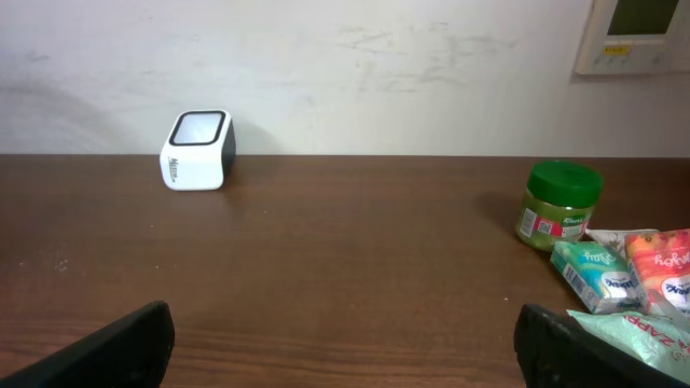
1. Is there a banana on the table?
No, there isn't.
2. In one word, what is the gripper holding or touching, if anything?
Nothing
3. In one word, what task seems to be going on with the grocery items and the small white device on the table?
Scanning
4. How far is the green-lidded jar at (560, 203) from where the picture was taken? Measure in mm. Roughly is fine.
It's roughly 352mm from the lens.
5. What depth does the camera see the scanner at (196, 149) at? Measure in mm. Roughly is fine.
Close to 501mm.
